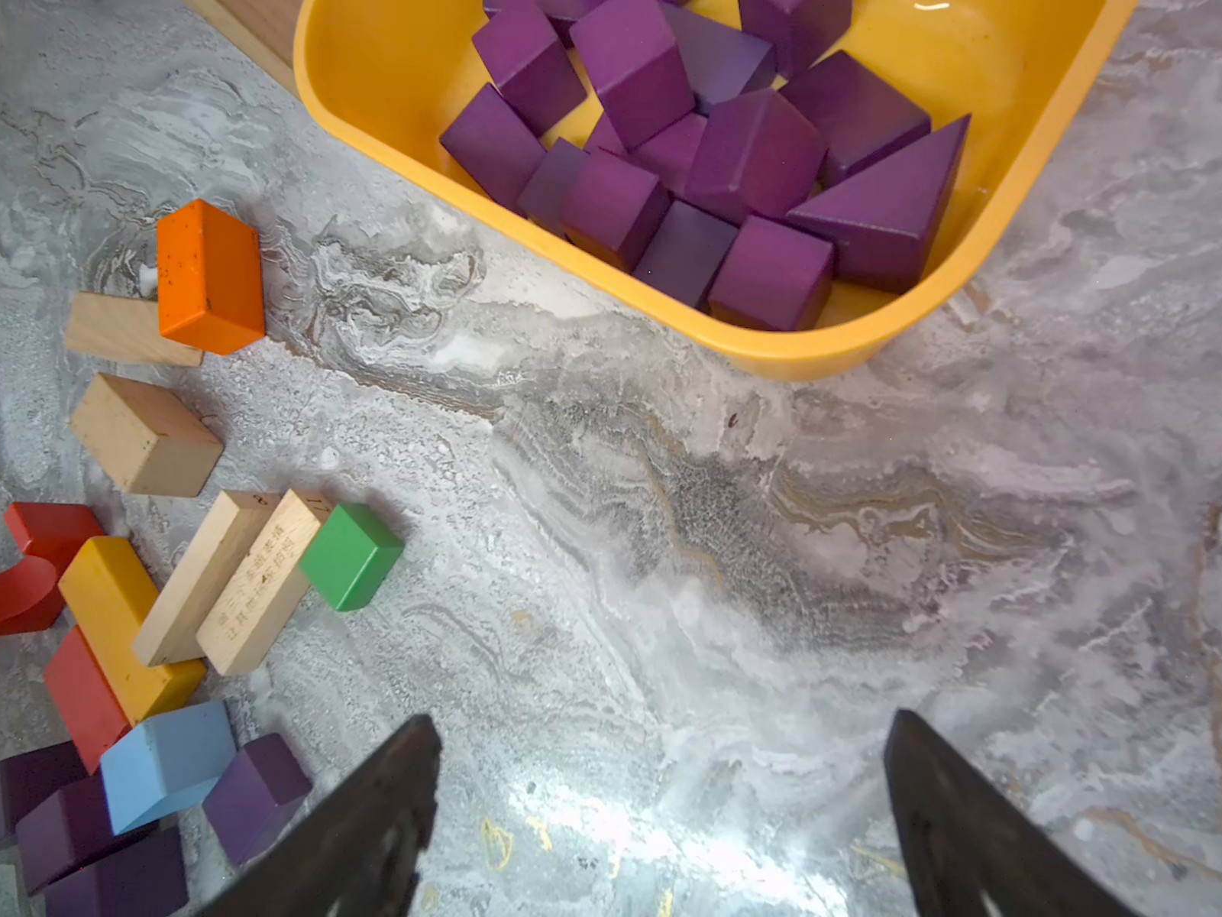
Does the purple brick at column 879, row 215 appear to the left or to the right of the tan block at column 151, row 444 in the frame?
Right

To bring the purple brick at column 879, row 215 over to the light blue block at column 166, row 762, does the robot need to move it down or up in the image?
Down

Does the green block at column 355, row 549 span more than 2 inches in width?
No

